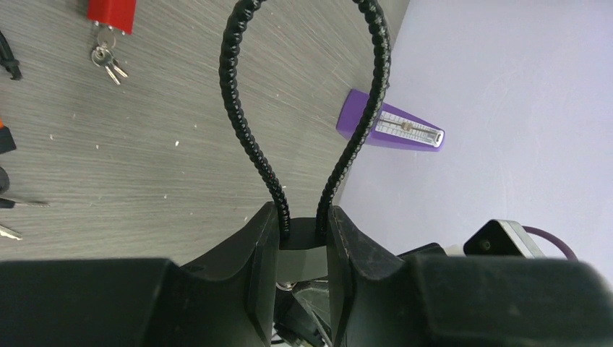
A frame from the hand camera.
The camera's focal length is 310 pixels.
1. If only the key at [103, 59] can move, must it move right to line up with the gripper?
yes
2. If the gripper were moved 0.09 m forward, would its fingertips stop short of the red padlock?
yes
3. what side of the gripper is the red padlock on, horizontally speaking, in this image?
left
